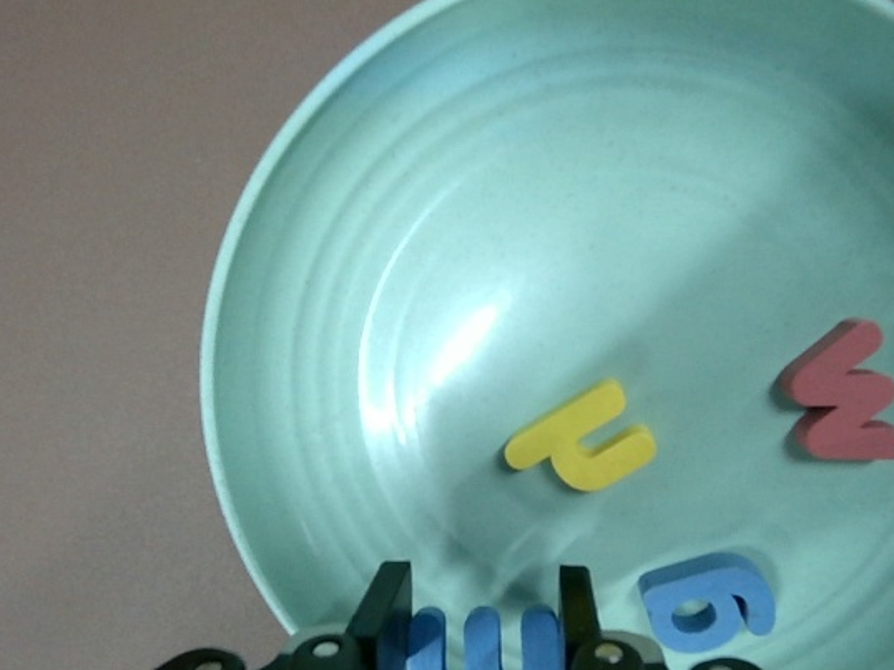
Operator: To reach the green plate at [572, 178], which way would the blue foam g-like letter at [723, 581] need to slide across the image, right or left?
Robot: left
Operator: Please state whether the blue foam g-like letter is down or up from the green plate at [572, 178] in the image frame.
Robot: down
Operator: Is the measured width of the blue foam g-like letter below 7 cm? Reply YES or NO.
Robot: YES.
